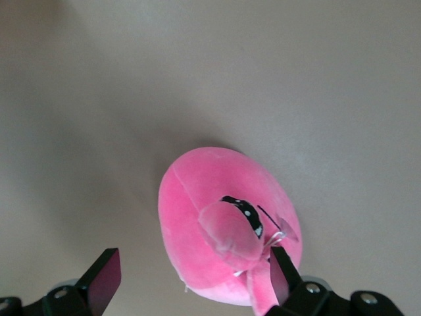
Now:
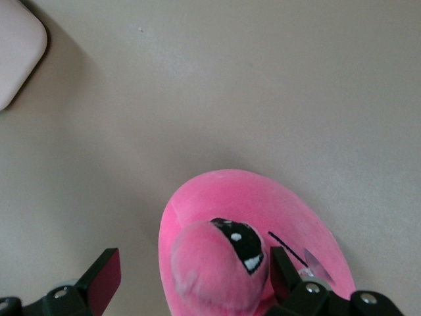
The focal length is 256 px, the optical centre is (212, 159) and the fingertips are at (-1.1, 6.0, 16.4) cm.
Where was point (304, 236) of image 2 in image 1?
[278, 208]
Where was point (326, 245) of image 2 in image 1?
[290, 213]
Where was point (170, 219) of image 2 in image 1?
[176, 189]
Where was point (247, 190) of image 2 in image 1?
[242, 172]
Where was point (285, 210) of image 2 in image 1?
[267, 188]
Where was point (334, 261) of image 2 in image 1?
[294, 224]
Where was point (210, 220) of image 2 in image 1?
[222, 197]
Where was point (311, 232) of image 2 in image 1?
[282, 204]
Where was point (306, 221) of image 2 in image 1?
[279, 196]
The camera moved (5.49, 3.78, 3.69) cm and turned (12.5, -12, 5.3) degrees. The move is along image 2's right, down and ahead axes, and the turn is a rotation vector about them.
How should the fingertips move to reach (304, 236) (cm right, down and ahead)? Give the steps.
Same point in image 1: (278, 208)
Lens distortion: small
Corrected for the turn = (278, 208) rotated by (-12.5, 12, -5.3) degrees = (355, 267)
Parallax in x = 355 − 304 = 51 px
Pixels from centre = 355 − 212 = 143 px
Depth = (focal length × move right − pixels from centre × move ahead) ÷ parallax = (256 × 5.49 − 143 × 3.69) ÷ 51 = (1405.44 − 527.67) ÷ 51 = 877.77 ÷ 51 = 17.2 cm
Right of the camera = (x − centre x) × depth ÷ focal length = (304 − 212) × 17.2 ÷ 256 = 6.2 cm
Down from the camera = (y − centre y) × depth ÷ focal length = (236 − 159) × 17.2 ÷ 256 = 5.2 cm
From the fingertips = (right, down, depth) − fingertips = (6.2, 5.2, 17.2) − (-1.1, 6.0, 16.4) = (7.3, -0.8, 0.8) cm
Would closing now pinch that exact spot? no
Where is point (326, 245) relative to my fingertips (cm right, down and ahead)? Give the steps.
Same point in image 1: (290, 213)
Lens distortion: small
Corrected for the turn = (290, 213) rotated by (-12.5, 12, -5.3) degrees = (371, 272)
Parallax in x = 371 − 326 = 45 px
Pixels from centre = 371 − 212 = 159 px
Depth = (focal length × move right − pixels from centre × move ahead) ÷ parallax = (256 × 5.49 − 159 × 3.69) ÷ 45 = (1405.44 − 586.71) ÷ 45 = 818.73 ÷ 45 = 18.2 cm
Right of the camera ≈ 8.3 cm
Down from the camera ≈ 6.2 cm
From the fingertips = (right, down, depth) − fingertips = (8.3, 6.2, 18.2) − (-1.1, 6.0, 16.4) = (9.4, 0.2, 1.8) cm
Would closing now pinch that exact spot? no
